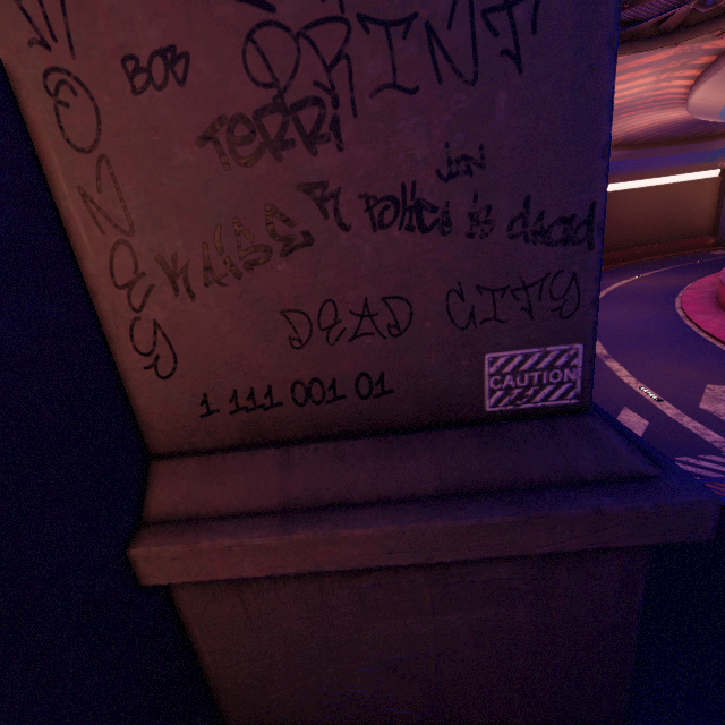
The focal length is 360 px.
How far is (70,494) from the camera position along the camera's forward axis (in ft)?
9.52

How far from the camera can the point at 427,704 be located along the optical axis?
4418mm

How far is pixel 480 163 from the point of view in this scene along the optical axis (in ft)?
9.50

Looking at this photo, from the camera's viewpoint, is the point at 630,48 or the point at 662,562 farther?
the point at 630,48

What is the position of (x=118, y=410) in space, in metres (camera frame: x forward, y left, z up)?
(3.51, 2.36, -0.47)

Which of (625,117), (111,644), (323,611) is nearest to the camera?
(111,644)

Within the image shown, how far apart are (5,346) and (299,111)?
108 inches

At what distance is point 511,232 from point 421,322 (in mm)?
1051

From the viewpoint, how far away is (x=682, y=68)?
16.3 meters

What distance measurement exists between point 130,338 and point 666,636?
871cm

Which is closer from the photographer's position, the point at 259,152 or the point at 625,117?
the point at 259,152

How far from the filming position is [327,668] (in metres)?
4.26

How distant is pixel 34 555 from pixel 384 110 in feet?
13.6

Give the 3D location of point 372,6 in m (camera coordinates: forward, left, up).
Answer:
(2.59, -0.07, 2.55)

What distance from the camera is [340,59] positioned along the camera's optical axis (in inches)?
106

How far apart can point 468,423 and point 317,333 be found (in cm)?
176

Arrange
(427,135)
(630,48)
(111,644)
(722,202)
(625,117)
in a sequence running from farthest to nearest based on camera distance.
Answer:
(722,202), (625,117), (630,48), (111,644), (427,135)

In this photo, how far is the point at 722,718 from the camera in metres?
4.78

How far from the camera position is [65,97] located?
283cm

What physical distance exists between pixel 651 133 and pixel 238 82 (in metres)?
44.2

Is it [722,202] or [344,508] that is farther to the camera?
[722,202]

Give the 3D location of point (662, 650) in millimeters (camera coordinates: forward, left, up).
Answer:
(5582, -4614, -4439)

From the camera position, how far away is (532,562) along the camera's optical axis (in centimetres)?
365
